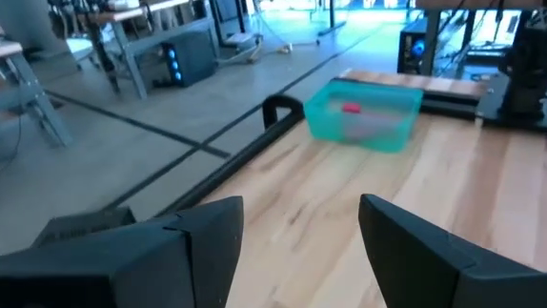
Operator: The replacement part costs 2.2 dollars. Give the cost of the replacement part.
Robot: 2.2 dollars
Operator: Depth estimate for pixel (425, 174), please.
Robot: 46.5 centimeters
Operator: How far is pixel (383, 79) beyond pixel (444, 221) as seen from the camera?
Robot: 39.5 centimeters
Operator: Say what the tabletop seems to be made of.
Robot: The tabletop seems to be made of light-coloured wood.
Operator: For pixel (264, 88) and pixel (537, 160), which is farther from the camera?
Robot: pixel (264, 88)
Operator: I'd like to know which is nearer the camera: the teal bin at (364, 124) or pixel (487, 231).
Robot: pixel (487, 231)
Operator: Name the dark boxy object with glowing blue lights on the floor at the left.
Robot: a computer tower
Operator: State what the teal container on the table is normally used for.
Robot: holding or storing small items
